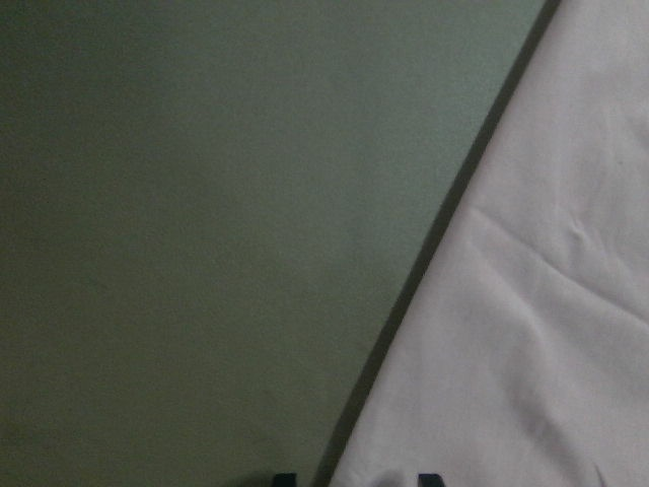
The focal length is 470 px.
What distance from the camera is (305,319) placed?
0.156 metres

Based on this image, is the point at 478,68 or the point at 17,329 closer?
the point at 17,329

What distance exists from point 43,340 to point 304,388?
0.080 meters

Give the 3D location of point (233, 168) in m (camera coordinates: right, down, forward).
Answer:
(-0.029, -0.025, 0.151)

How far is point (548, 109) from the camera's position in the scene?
0.180 m

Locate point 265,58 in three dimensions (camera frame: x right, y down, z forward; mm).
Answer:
(-20, -62, 155)

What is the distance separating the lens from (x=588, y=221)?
0.185 metres

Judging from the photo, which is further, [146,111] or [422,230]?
[422,230]

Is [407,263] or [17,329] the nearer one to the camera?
[17,329]

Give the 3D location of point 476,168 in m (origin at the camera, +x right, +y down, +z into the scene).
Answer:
(0.055, -0.028, 0.173)

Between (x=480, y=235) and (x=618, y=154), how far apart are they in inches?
2.77

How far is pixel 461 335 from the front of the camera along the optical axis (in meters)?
0.170

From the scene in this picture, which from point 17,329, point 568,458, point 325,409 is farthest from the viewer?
point 568,458

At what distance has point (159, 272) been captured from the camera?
14.6cm

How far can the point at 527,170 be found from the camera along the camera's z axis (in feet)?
0.582

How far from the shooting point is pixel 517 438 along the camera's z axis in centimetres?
17.4

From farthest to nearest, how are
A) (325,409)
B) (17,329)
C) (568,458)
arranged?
(568,458) → (325,409) → (17,329)

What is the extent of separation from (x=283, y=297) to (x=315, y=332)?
0.053 feet

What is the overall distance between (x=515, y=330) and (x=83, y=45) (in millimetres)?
174

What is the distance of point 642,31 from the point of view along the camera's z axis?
0.626ft

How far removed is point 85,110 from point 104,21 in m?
0.028

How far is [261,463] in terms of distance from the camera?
153 mm

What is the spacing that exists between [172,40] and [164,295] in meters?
0.080
